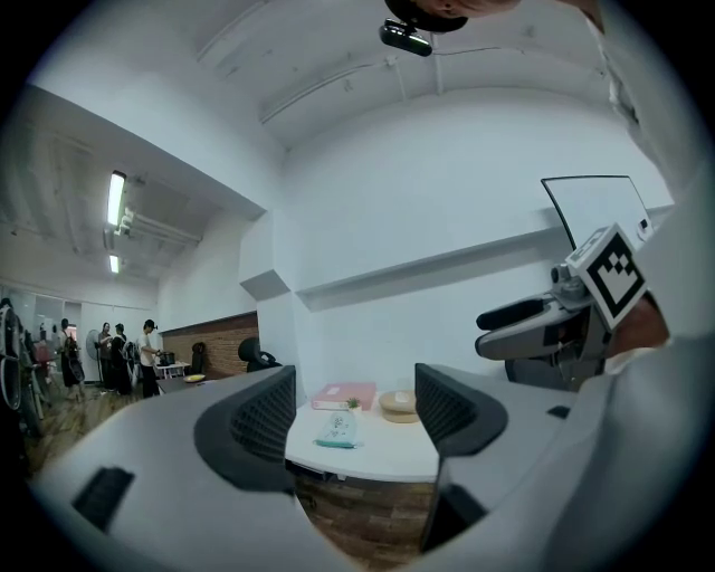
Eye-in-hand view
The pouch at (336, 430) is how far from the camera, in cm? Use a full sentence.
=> Relative to the camera, the pouch at (336, 430) sits at a depth of 54.1 cm.
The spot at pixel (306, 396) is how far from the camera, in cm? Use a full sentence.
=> Relative to the camera, the spot at pixel (306, 396) sits at a depth of 100.0 cm.
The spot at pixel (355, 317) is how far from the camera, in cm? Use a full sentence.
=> Relative to the camera, the spot at pixel (355, 317) sits at a depth of 115.8 cm.
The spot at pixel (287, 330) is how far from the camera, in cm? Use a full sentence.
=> Relative to the camera, the spot at pixel (287, 330) sits at a depth of 112.8 cm.
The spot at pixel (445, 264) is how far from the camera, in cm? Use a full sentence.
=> Relative to the camera, the spot at pixel (445, 264) sits at a depth of 99.2 cm.
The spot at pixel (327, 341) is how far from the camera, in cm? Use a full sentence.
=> Relative to the camera, the spot at pixel (327, 341) sits at a depth of 121.0 cm.
